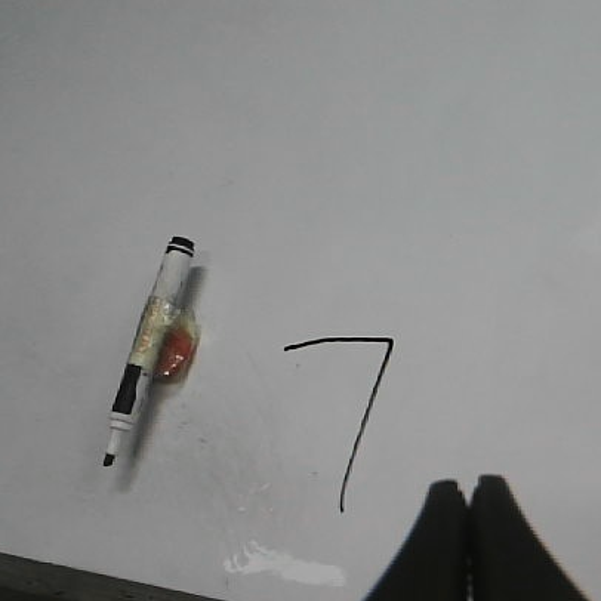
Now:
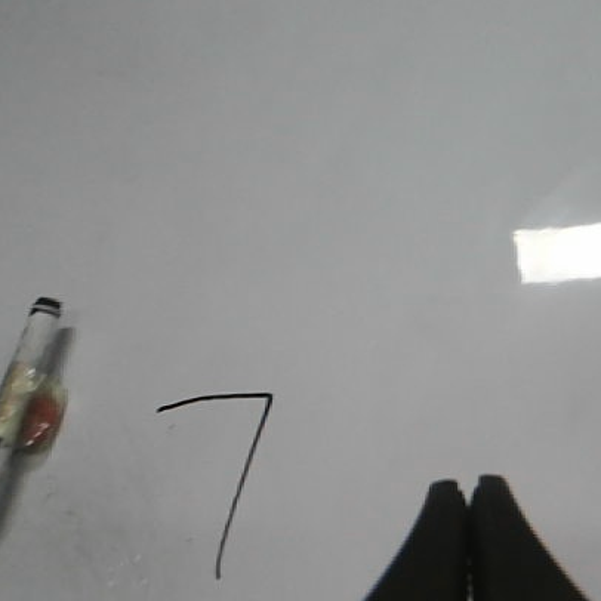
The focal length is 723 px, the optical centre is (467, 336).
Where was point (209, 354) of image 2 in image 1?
[332, 299]
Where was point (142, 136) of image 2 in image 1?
[269, 83]
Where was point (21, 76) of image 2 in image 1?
[151, 19]
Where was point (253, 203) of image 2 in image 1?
[376, 153]
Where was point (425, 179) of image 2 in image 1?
[549, 133]
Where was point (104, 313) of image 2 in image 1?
[233, 255]
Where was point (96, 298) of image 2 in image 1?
[226, 240]
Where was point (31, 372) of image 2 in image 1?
[167, 307]
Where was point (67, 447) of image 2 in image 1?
[200, 380]
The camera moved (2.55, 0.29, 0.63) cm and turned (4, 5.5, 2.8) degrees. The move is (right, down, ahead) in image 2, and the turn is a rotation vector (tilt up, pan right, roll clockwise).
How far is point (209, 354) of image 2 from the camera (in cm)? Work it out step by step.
In image 1: (332, 299)
Lens distortion: small
With the camera's turn undone = (332, 299) rotated by (-4, -5.5, -2.8) degrees = (258, 358)
Parallax in x = 258 - 209 = 49 px
Pixels from centre = 258 - 467 = -209 px
Depth = (focal length * move right - pixels from centre * move ahead) / parallax = (723 * 2.55 - (-209) * 0.63) / 49 = (1843.65 - (-131.67)) / 49 = 1975.32 / 49 = 40.3 cm
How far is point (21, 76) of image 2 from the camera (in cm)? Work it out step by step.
In image 1: (151, 19)
Lens distortion: small
With the camera's turn undone = (151, 19) rotated by (-4, -5.5, -2.8) degrees = (60, 81)
Parallax in x = 60 - 21 = 39 px
Pixels from centre = 60 - 467 = -407 px
Depth = (focal length * move right - pixels from centre * move ahead) / parallax = (723 * 2.55 - (-407) * 0.63) / 39 = (1843.65 - (-256.41)) / 39 = 2100.06 / 39 = 53.8 cm
